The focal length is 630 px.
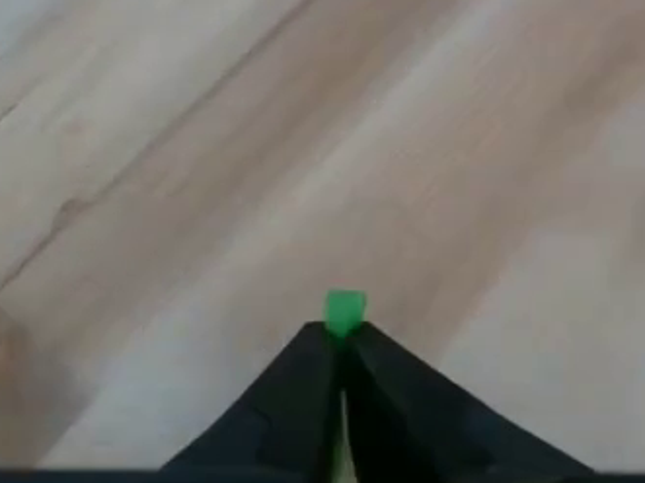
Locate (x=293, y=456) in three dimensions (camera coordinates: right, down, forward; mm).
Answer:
(-3, 21, 62)

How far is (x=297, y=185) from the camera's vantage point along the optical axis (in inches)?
5.43

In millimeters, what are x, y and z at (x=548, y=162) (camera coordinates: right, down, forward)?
(50, -18, 144)

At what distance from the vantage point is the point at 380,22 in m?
0.159

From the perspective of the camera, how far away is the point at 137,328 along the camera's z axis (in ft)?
0.403

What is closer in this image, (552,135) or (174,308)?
(174,308)

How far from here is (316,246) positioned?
132mm

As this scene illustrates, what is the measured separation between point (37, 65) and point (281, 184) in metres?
0.068

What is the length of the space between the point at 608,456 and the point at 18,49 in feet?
0.515

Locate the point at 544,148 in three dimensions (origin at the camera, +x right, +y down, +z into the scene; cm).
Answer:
(5.0, -2.1, 14.5)

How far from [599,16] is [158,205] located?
0.119 metres

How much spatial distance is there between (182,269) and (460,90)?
7.7cm

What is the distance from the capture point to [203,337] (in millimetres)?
123

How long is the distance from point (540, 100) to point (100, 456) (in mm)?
123

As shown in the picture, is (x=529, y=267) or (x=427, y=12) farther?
(x=427, y=12)

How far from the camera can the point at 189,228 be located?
0.434 feet

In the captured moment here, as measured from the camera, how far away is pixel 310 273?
0.129 metres

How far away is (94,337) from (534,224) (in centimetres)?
9.4

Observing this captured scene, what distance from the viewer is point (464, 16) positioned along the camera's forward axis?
0.161m

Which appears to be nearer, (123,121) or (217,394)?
(217,394)

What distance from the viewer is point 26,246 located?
12.9 centimetres
